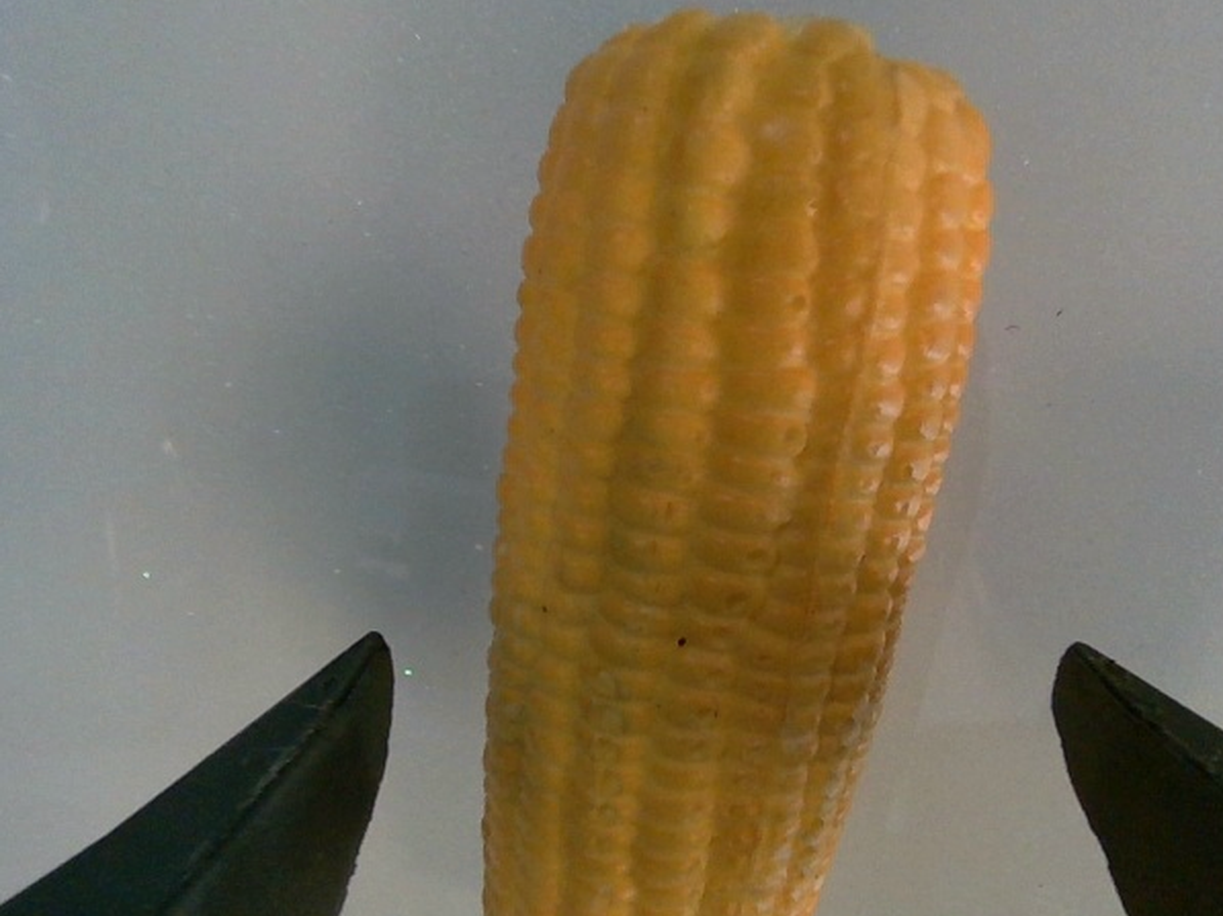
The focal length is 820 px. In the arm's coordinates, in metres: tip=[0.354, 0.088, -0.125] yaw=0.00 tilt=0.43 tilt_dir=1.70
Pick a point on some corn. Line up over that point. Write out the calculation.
Corn: at (718, 519)
Spot straight below the gripper: (720, 668)
Error right in the image ≈ -0.001 m
Error up in the image ≈ 0.021 m
Image right, in the arm's axes = (cos(yaw), sin(yaw)) = (cos(0.00), sin(0.00)) = (1.000, 0.000)
Image up, in the arm's axes = (-sin(yaw), cos(yaw)) = (0.000, 1.000)
Move = error right × image right + error up × image up = -0.001 × (1.000, 0.000) + 0.021 × (0.000, 1.000) = (-0.001, 0.021) m
New position = tip + move = (0.354, 0.088) + (-0.001, 0.021) = (0.353, 0.109) m
Length of the move = √((-0.001)² + 0.021²) = 0.021 m
Lined up already (within 0.02 m)? 0.021 ≥ 0.02, so no
